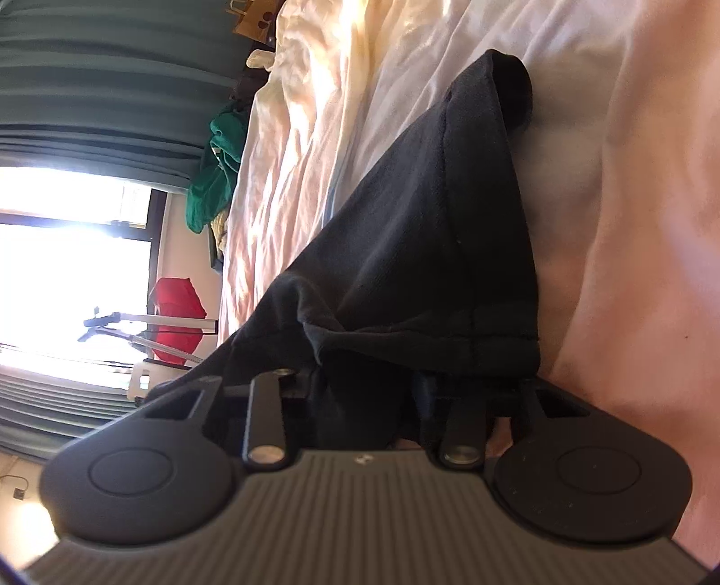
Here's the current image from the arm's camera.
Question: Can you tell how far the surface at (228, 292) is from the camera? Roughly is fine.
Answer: 571 millimeters

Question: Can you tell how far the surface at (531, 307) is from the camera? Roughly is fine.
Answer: 93 millimeters

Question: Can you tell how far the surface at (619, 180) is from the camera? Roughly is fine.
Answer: 88 millimeters

